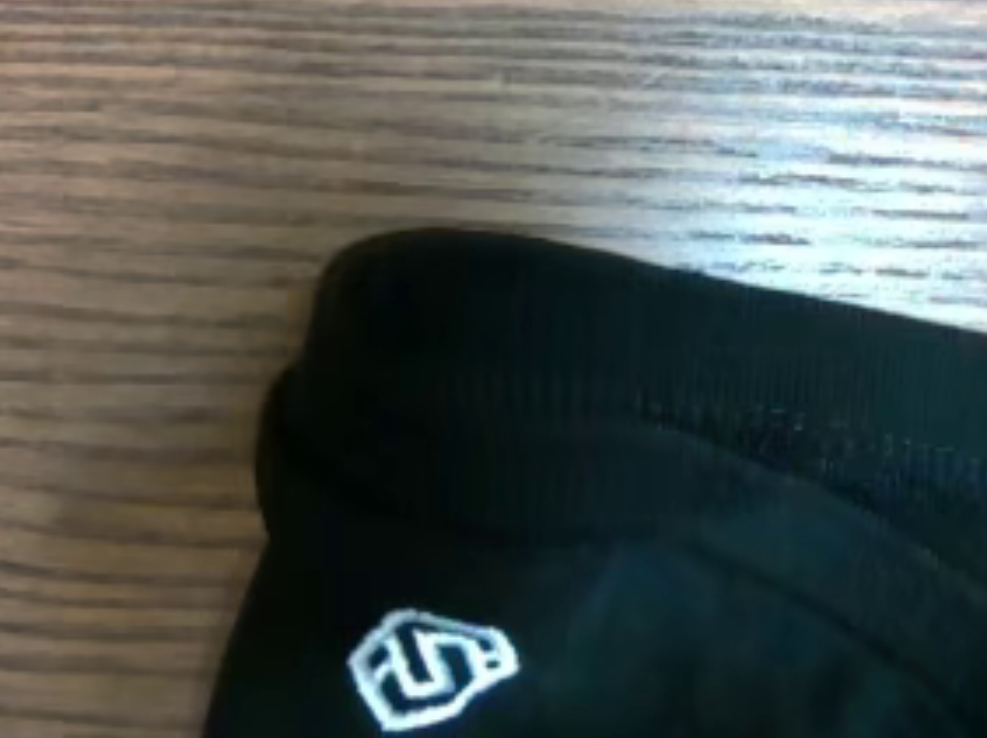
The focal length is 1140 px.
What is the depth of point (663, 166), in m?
0.141
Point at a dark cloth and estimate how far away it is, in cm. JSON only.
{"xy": [897, 571], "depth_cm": 14.3}
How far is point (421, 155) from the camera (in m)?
0.139
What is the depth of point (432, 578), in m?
0.139
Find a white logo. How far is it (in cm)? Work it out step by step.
Pixel: (432, 662)
Edges: (368, 703), (477, 626)
Size in the image = √((477 − 368)² + (703 − 626)²) = 133 px
Physical size ≈ 1.7 cm
Depth = focal length × physical size ÷ size in the image = 1140 × 1.7 ÷ 133 = 14.6 cm
